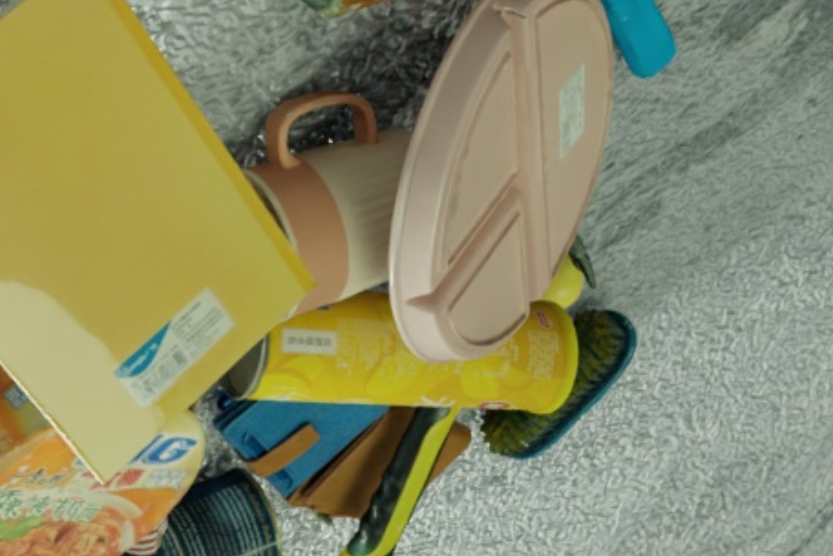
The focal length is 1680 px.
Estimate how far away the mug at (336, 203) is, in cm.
90.3
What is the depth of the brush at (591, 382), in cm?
126.2
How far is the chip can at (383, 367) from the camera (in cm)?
100.4
